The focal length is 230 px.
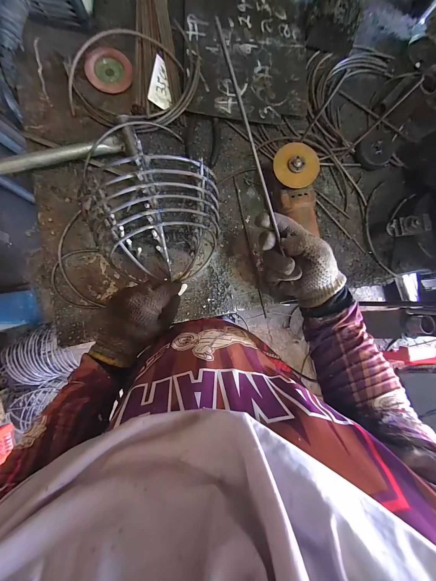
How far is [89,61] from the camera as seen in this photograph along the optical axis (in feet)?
1.406

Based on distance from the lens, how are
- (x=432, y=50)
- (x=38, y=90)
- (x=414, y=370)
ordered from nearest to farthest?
(x=38, y=90) < (x=432, y=50) < (x=414, y=370)

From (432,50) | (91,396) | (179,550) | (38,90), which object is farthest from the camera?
(432,50)

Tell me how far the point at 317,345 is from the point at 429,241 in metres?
0.352

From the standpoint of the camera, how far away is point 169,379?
0.888 feet

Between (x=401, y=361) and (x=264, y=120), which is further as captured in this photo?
(x=401, y=361)

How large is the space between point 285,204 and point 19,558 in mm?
476

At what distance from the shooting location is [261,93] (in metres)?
0.473

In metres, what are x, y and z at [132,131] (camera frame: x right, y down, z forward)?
(-0.153, -0.284, 0.415)

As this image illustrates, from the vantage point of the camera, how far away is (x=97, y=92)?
16.97 inches

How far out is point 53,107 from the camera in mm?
424

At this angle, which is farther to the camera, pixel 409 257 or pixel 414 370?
pixel 414 370

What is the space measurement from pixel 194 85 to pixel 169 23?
0.128m

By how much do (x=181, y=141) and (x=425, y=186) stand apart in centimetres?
50.2

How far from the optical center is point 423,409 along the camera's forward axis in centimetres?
115.5

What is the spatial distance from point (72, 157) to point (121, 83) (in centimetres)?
18.3

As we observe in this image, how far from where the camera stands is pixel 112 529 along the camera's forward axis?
0.451 ft

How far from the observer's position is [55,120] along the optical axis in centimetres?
42.4

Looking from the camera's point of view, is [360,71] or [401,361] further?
[401,361]

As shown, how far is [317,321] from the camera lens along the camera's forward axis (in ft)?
1.145

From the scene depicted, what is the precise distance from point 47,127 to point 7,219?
3.706ft

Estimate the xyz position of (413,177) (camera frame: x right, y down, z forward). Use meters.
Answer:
(0.419, -0.241, 0.499)

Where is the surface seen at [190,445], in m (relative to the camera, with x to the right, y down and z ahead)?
(-0.021, 0.118, 0.178)
